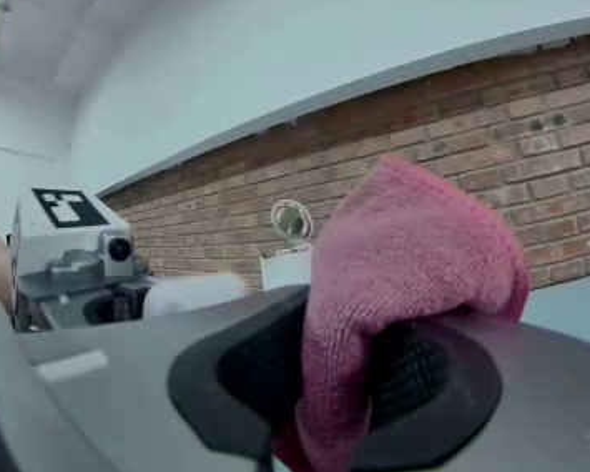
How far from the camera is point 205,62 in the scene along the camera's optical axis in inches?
38.16

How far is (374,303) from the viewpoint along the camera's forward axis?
0.273 feet

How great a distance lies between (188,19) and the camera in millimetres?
1077

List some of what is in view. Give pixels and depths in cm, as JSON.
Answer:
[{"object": "cloth", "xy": [386, 276], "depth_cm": 8.4}]

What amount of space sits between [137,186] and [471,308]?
2011mm

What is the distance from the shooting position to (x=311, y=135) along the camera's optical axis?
2.734 ft

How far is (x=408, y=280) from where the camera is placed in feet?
0.267

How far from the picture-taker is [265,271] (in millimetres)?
665

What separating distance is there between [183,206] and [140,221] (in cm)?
57.3

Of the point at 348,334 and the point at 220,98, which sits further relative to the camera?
the point at 220,98

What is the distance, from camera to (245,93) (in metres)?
0.831

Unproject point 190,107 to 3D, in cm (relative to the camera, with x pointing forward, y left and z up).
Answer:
(103.2, 50.5, 55.9)

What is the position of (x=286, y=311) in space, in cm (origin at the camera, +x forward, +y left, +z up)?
(9.1, 0.3, -2.7)

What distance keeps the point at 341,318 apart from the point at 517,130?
0.745 meters

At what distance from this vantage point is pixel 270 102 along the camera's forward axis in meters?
0.765

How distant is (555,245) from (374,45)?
2.469ft

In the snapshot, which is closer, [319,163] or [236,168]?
[319,163]

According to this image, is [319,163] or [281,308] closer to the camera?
[281,308]
